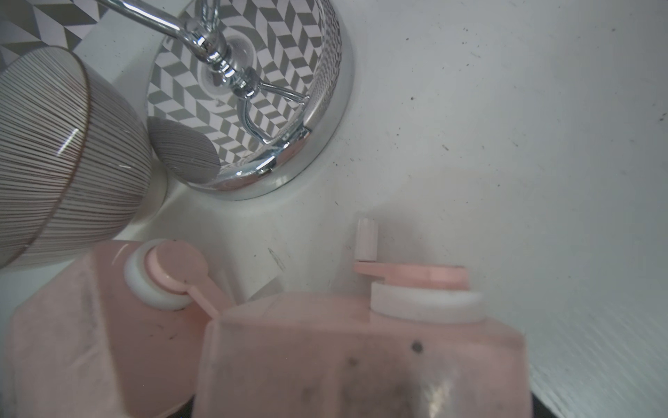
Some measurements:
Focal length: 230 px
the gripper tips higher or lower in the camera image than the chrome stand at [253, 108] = Lower.
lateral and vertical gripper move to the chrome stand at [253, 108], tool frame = Left by 55 millimeters / up by 76 millimeters.
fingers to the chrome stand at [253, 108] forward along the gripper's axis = 97 millimeters.
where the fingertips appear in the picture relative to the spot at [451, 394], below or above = Above.
